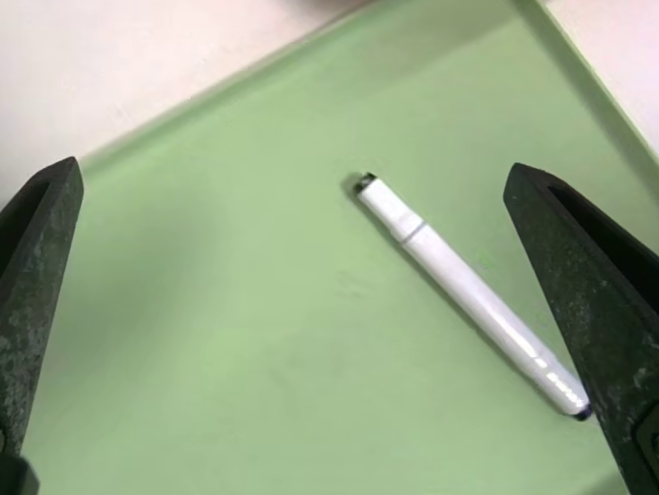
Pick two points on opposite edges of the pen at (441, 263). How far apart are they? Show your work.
Physical span: about 15.4 cm
Edge pixels: (359, 178), (588, 415)
Apparent span = sqrt((588 - 359)^2 + (415 - 178)^2) = 330 px
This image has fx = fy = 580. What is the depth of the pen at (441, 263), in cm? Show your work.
Depth = focal length * physical span / apparent span = 580 * 15.4 / 330 = 27.1 cm
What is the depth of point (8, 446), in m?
0.084
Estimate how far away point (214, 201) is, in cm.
29.5
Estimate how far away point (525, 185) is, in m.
0.115
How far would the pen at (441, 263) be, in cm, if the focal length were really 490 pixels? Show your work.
Depth = focal length * physical span / apparent span = 490 * 15.4 / 330 = 22.9 cm
